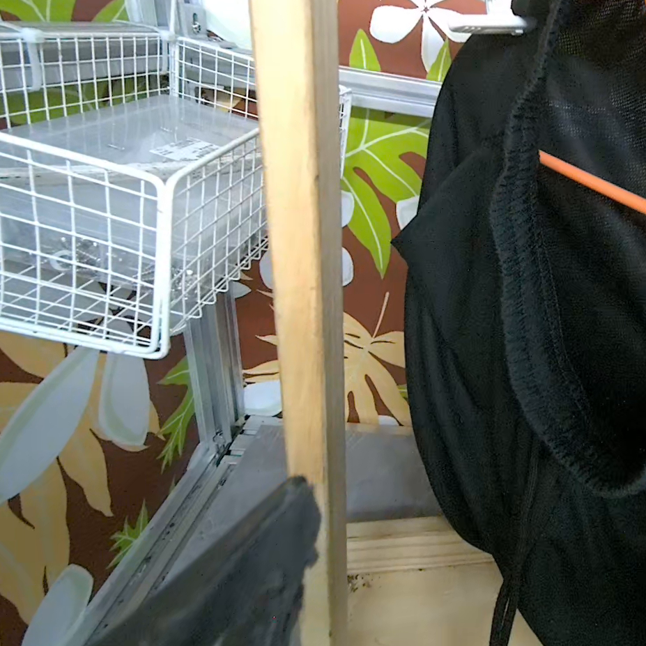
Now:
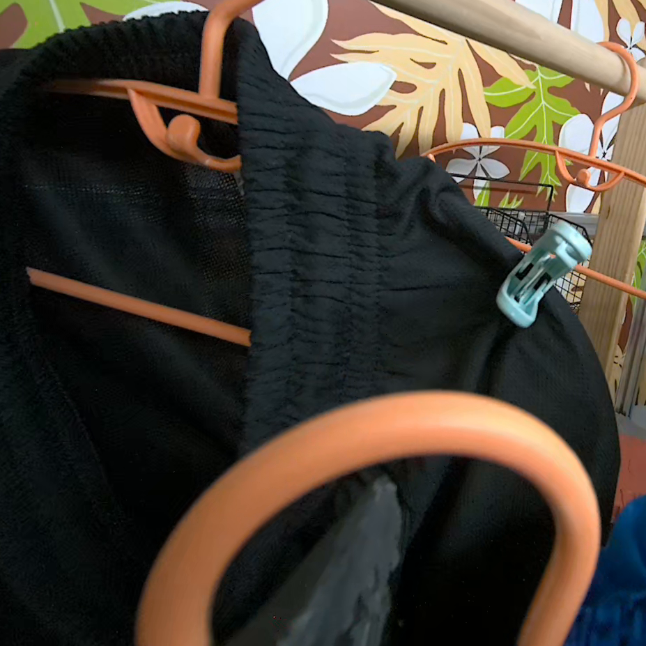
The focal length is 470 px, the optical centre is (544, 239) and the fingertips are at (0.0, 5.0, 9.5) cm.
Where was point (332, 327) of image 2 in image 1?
out of view
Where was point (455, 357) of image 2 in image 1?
out of view
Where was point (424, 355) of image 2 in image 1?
out of view
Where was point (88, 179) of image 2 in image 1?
[587, 88]
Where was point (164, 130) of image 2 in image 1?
out of view
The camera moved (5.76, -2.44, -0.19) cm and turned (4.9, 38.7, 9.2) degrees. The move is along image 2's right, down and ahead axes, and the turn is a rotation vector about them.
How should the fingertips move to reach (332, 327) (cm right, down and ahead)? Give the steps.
In image 1: out of view, so can't triangulate
Depth: about 17.1 cm
Right of the camera: about -7.7 cm
Down from the camera: about 3.0 cm
From the fingertips = (right, down, depth) - fingertips = (-7.7, 3.0, 17.1) - (0.0, 5.0, 9.5) = (-7.7, -2.0, 7.6) cm
Between the fingers? no
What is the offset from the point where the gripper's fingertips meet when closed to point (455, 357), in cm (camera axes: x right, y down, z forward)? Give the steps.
In image 1: out of view, so can't triangulate
Depth: about 18.9 cm
Right of the camera: about -3.6 cm
Down from the camera: about 4.4 cm
From the fingertips = (right, down, depth) - fingertips = (-3.6, 4.4, 18.9) - (0.0, 5.0, 9.5) = (-3.6, -0.6, 9.4) cm
Between the fingers? no
